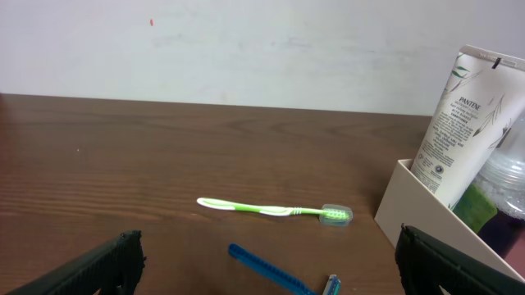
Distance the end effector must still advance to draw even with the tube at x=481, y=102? 14.0 cm
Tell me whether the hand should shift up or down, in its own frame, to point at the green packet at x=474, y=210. down
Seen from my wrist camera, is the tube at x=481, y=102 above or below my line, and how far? 1.1 cm up
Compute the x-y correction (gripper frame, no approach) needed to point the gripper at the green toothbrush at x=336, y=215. 8.6 cm right and 13.9 cm down
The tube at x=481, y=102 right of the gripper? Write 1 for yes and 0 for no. 1
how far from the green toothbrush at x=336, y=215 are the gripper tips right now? 24.1 cm
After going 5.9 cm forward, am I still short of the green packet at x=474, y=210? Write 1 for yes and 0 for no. 1
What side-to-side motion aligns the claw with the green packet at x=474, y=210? 19.6 cm right
